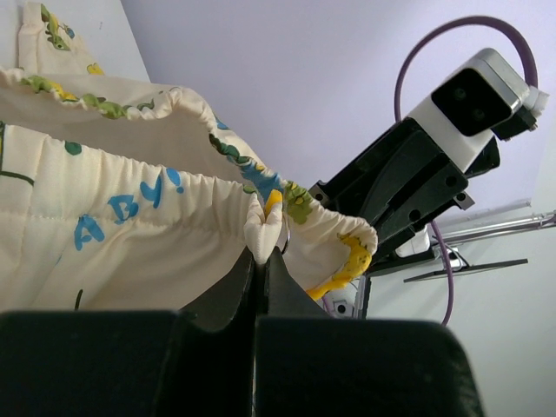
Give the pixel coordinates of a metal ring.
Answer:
(286,233)

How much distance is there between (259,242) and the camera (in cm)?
12.6

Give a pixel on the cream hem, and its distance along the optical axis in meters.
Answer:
[261,228], 0.130 meters

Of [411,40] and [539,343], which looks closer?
[411,40]

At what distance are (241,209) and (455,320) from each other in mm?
1378

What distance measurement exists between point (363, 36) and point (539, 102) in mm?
522

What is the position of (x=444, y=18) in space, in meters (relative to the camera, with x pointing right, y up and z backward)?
(0.328, 0.376, -0.658)

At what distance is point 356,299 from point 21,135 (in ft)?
2.556

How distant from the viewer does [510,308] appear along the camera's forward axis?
126.2 centimetres

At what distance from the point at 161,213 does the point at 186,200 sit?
1.4cm

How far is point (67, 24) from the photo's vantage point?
41.5 cm

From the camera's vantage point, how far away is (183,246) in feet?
0.560

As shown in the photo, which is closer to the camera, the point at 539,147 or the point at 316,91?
the point at 316,91

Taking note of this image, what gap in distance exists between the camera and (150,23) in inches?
24.43

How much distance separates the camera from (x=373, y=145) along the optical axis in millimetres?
241

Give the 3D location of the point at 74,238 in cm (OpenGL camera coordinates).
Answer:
(-9.6, -1.3, -16.0)

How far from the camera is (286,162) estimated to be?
790 millimetres

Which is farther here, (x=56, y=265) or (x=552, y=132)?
(x=552, y=132)

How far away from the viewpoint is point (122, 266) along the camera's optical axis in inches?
6.77
